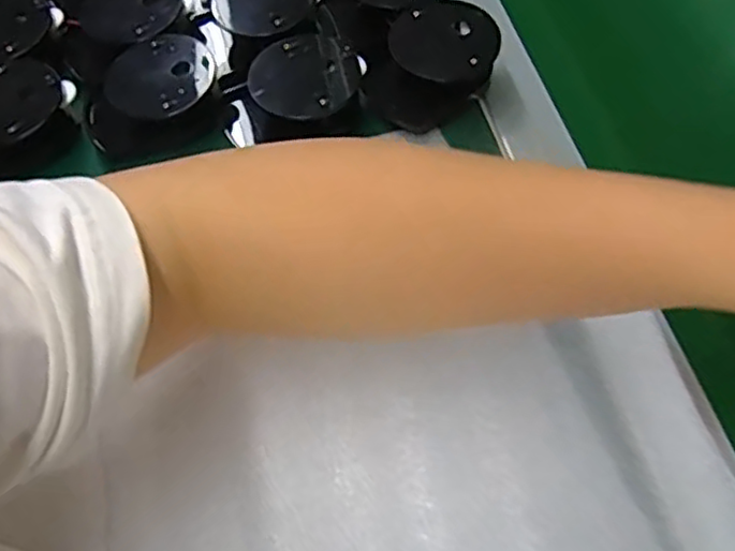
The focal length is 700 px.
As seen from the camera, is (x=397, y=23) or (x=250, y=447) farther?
(x=397, y=23)

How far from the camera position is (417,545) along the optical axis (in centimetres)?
29.8

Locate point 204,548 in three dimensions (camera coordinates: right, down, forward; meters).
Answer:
(-0.069, 0.115, 0.301)

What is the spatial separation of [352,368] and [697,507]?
0.158 m

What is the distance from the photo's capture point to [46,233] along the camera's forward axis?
0.214 meters

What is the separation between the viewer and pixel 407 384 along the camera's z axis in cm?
33.1

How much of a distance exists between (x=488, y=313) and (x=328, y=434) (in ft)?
0.326

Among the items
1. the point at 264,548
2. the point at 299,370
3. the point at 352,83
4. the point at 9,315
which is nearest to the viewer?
the point at 9,315

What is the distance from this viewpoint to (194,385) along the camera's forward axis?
1.116 feet

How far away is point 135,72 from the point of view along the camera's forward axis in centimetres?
40.2

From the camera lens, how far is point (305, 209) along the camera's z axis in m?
0.251

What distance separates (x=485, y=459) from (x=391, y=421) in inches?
1.74

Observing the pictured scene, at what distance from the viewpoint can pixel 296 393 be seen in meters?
0.336

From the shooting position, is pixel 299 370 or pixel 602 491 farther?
pixel 299 370

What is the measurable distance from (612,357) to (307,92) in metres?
0.209

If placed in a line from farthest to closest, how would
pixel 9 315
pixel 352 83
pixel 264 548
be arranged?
pixel 352 83 → pixel 264 548 → pixel 9 315

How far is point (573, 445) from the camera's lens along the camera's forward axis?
0.316 metres

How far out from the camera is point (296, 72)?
0.394 meters

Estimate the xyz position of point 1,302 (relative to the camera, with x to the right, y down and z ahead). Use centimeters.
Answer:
(-10.5, 0.8, 19.9)

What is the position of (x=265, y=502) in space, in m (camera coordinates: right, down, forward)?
(-0.045, 0.098, 0.311)

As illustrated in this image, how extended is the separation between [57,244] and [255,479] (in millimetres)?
151

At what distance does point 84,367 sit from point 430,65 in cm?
25.9
